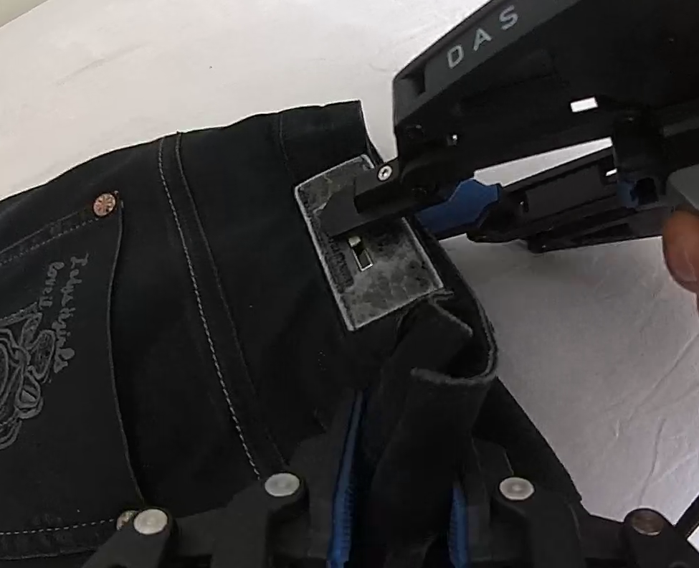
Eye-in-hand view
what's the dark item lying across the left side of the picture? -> a pair of black pants
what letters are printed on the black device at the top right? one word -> das
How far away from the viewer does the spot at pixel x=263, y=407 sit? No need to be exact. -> roughly 14 centimetres
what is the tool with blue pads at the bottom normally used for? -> it's used for gripping and holding things.
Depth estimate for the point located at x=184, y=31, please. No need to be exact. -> roughly 40 centimetres
